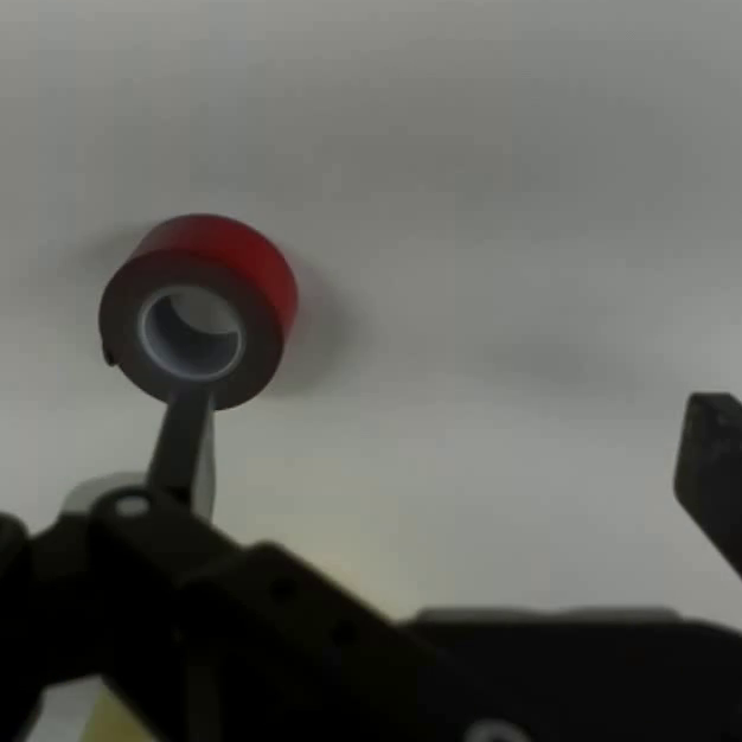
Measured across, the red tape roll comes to 0.05 m.
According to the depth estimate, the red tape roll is 0.23 m from the camera.
